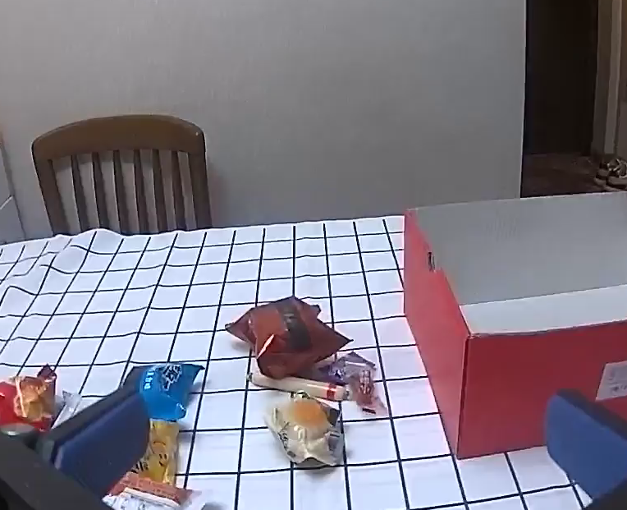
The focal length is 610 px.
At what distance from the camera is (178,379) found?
18.80 inches

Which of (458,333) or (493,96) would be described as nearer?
(458,333)

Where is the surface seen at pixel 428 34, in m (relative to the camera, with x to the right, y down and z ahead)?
(0.261, -0.509, 1.326)

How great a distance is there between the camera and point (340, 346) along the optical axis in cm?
49.5

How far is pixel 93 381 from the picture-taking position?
520 millimetres

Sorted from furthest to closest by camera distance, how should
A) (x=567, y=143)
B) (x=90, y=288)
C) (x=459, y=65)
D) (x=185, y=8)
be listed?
1. (x=567, y=143)
2. (x=459, y=65)
3. (x=185, y=8)
4. (x=90, y=288)

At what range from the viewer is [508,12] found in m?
1.311

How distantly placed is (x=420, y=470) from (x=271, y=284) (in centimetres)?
30.3

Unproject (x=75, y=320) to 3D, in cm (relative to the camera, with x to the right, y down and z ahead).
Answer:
(-25.4, 6.9, 61.3)

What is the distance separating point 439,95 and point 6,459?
4.652 ft

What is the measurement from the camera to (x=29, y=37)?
4.072ft

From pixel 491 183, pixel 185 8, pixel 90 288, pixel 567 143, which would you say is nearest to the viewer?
pixel 90 288

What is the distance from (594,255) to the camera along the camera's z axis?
1.870 feet

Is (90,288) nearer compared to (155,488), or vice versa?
(155,488)

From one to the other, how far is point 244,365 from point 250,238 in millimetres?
261

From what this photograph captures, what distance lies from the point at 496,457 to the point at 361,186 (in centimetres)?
111.4

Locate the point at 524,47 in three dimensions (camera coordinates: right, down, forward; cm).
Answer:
(50.2, -50.2, 135.0)

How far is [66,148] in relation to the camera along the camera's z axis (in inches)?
52.15

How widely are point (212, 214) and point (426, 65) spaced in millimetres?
622

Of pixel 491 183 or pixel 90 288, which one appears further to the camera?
pixel 491 183

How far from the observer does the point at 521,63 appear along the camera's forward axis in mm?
1370

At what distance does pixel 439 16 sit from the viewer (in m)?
1.307

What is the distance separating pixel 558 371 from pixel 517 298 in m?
0.220
